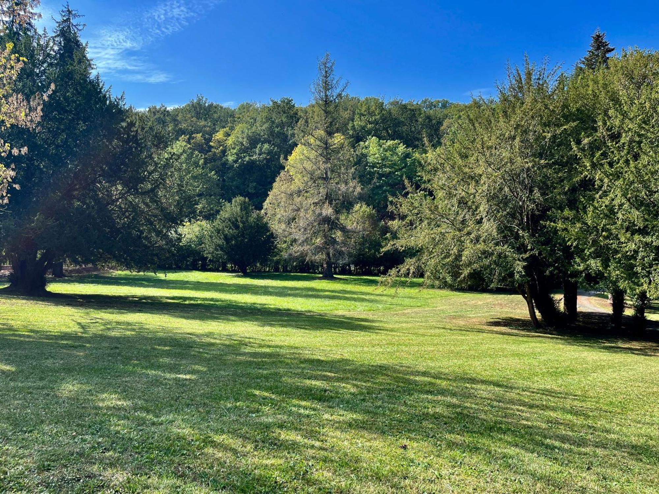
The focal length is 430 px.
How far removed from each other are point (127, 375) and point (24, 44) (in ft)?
73.7

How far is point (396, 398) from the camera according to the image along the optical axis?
20.9ft

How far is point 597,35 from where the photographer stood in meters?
37.8

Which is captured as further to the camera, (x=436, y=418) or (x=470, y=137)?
(x=470, y=137)

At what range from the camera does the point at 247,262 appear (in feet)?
151

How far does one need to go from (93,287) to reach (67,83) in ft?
45.4

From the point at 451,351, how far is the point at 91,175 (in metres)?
19.3

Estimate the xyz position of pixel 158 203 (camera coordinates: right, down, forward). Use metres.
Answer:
(-9.35, -2.41, 23.34)

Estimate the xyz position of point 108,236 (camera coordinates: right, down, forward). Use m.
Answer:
(-10.86, -0.51, 20.95)

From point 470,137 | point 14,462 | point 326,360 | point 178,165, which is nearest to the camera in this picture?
point 14,462

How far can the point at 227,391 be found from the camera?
627 centimetres

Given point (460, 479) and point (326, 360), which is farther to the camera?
point (326, 360)

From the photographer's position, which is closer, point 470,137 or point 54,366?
point 54,366

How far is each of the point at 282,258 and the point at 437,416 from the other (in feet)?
142

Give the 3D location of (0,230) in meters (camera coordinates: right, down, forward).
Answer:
(-13.91, -0.69, 18.02)

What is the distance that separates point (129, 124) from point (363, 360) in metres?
19.6

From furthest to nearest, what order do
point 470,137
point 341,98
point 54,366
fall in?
point 341,98, point 470,137, point 54,366

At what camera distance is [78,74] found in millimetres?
21859

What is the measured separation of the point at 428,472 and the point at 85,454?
3.22 metres

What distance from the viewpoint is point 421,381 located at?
7.62m

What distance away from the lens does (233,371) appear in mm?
7637

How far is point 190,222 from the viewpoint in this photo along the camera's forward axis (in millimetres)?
46750

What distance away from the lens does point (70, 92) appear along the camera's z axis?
2138 centimetres
